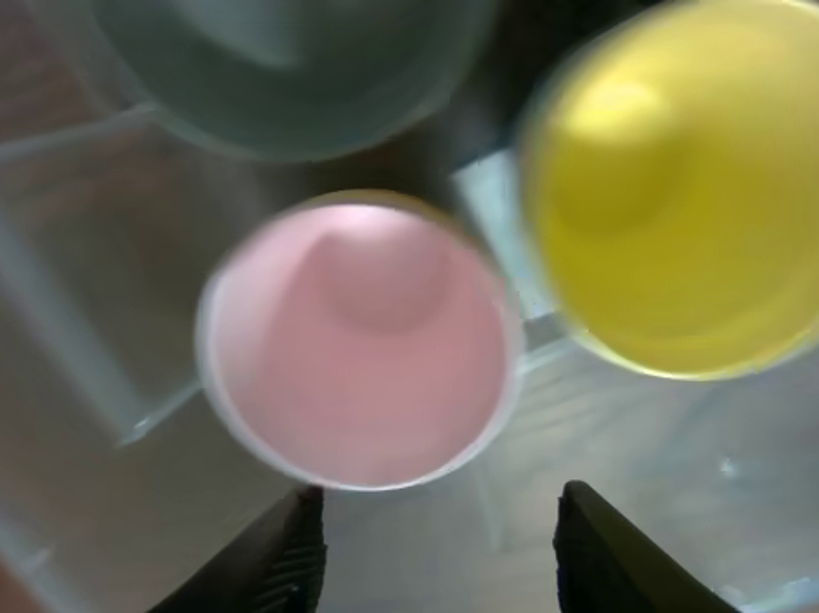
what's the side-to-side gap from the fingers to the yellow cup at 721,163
right by 3.5 in

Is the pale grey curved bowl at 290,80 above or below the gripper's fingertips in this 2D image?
above

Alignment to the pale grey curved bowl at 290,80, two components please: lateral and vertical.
left by 1.9 in; up by 2.3 in

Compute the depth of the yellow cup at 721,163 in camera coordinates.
about 6.6 in

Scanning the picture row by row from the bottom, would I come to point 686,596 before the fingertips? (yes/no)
yes

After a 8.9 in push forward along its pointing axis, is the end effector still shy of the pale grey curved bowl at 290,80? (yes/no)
no

